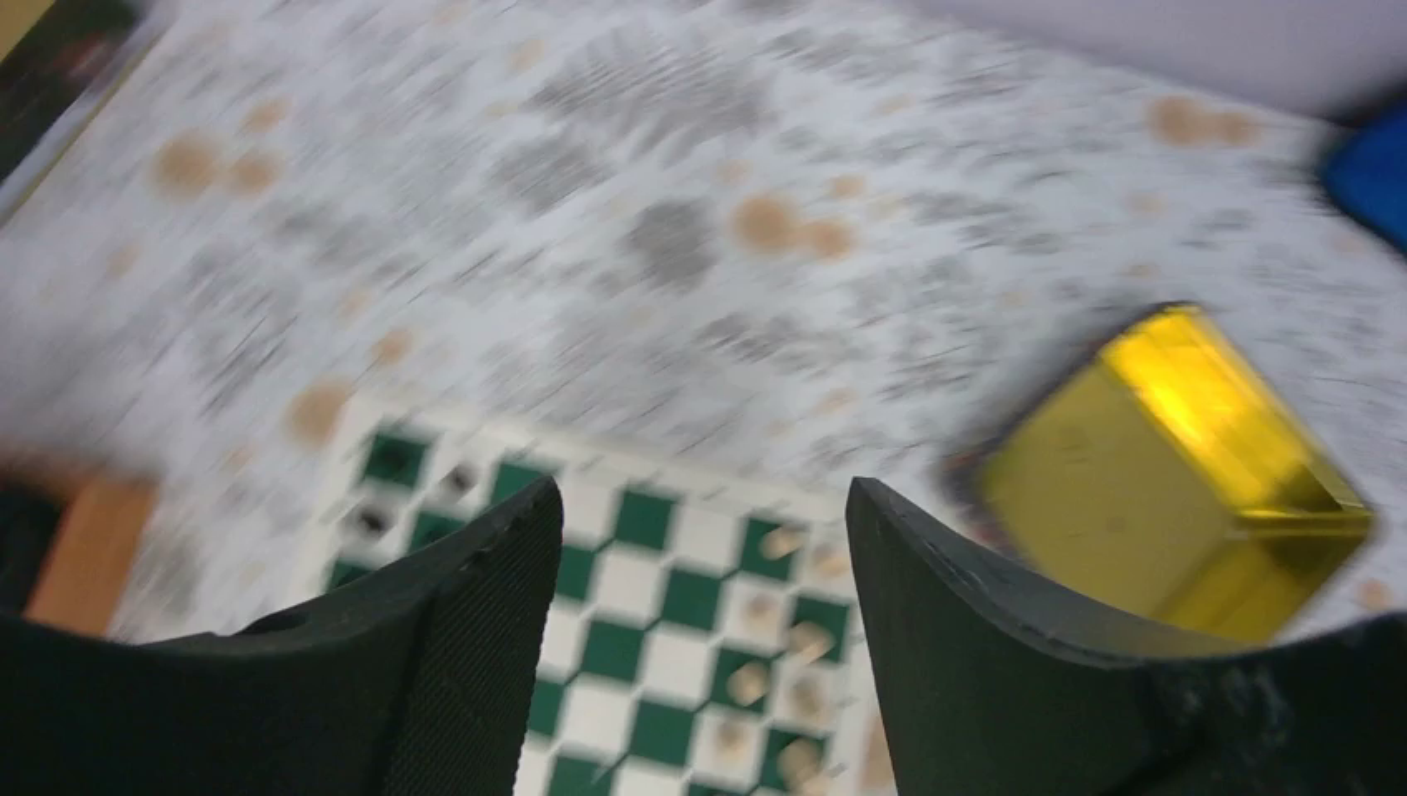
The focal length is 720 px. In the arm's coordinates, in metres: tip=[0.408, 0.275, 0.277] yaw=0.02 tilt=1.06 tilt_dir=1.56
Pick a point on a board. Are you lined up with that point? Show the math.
Board: pixel (676, 571)
Spot straight below the gripper: (686, 524)
Error right in the picture ≈ -0.007 m
Error up in the picture ≈ -0.026 m
Picture right, in the arm's axes = (cos(yaw), sin(yaw)) = (cos(0.02), sin(0.02)) = (1.000, 0.020)
Picture up, in the arm's axes = (-sin(yaw), cos(yaw)) = (-0.020, 1.000)
Move = error right · picture right + error up · picture up = -0.007 · (1.000, 0.020) + (-0.026) · (-0.020, 1.000) = (-0.006, -0.026) m
New position = tip + move = (0.408, 0.275) + (-0.006, -0.026) = (0.402, 0.249) m
Distance to move = √((-0.006)² + (-0.026)²) = 0.027 m
Lined up (within 0.02 m)? 0.027 ≥ 0.02, so no
